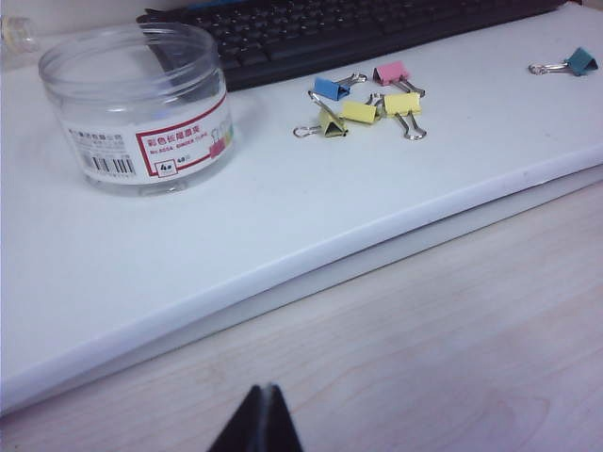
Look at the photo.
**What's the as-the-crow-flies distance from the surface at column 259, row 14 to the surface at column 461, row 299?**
32.6 cm

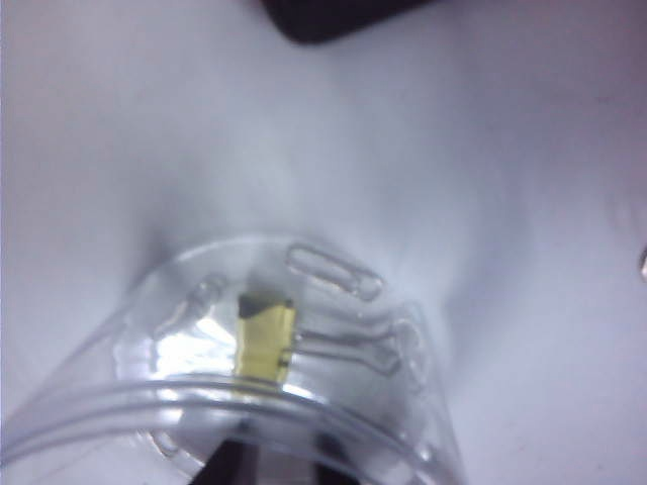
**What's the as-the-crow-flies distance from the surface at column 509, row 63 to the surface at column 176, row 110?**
7.8 cm

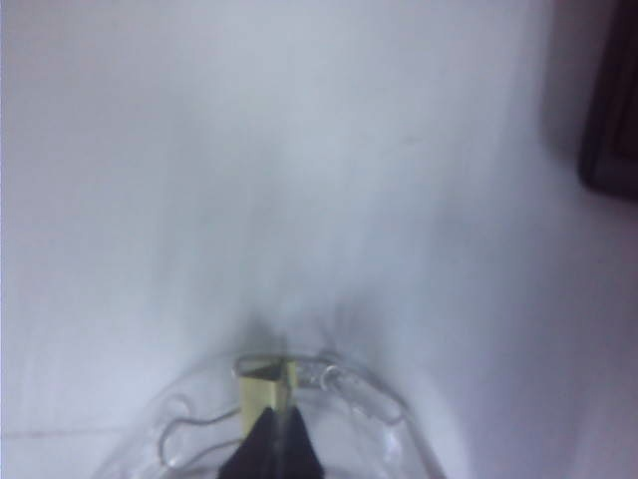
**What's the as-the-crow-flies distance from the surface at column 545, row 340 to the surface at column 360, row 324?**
5.3 cm

